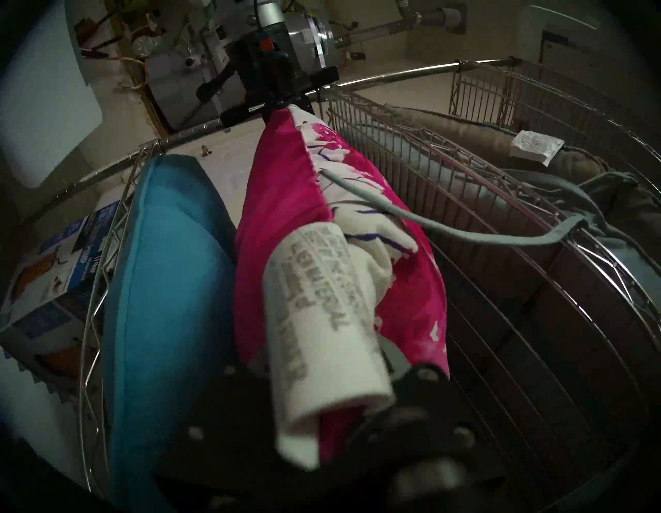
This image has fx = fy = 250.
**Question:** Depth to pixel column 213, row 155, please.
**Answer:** Looks like 1.601 m.

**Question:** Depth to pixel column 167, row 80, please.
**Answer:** Looks like 1.458 m.

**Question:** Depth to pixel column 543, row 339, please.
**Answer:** Looks like 0.226 m.

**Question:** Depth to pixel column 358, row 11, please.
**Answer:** Looks like 2.085 m.

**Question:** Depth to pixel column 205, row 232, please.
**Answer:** Looks like 0.258 m.

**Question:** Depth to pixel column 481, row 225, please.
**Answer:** Looks like 0.260 m.

